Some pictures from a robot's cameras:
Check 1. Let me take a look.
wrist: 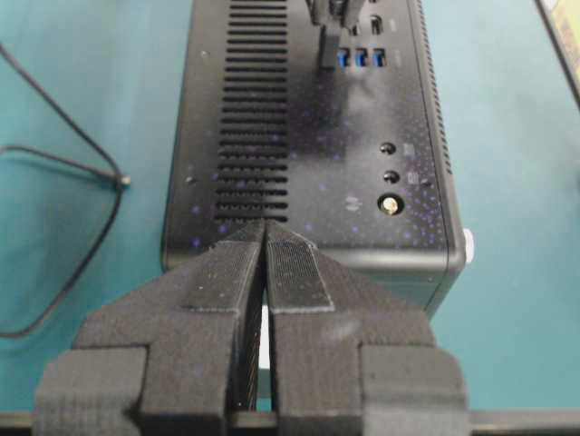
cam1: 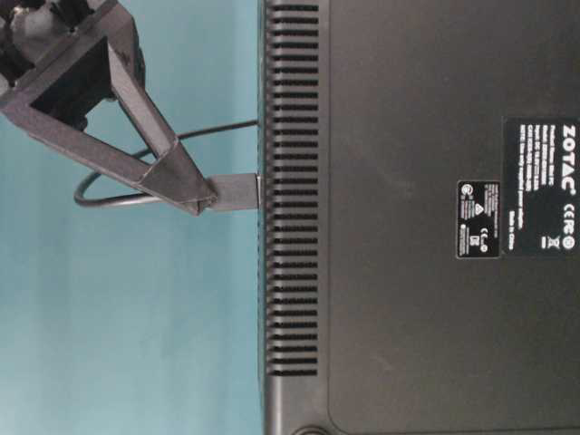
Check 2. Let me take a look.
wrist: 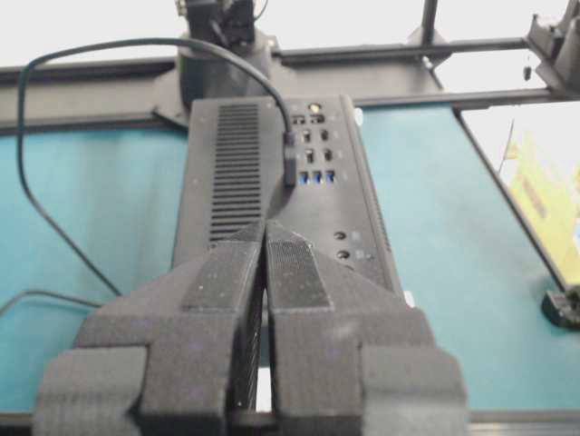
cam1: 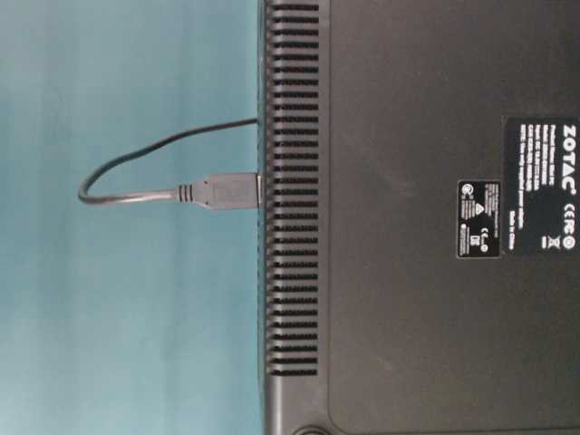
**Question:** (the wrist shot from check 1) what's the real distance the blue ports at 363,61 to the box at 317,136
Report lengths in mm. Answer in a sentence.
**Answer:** A straight line from the blue ports at 363,61 to the box at 317,136 would be 54 millimeters long.

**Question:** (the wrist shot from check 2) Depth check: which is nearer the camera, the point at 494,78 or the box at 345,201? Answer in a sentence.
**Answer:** Between the point at 494,78 and the box at 345,201, the one more in the foreground is the box at 345,201.

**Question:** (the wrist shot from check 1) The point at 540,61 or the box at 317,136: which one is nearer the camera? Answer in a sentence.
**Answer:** In the comparison between the point at 540,61 and the box at 317,136, the closer to the camera is the box at 317,136.

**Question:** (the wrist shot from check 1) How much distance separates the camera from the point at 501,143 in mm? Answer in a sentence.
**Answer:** The point at 501,143 is at a depth of 495 millimeters.

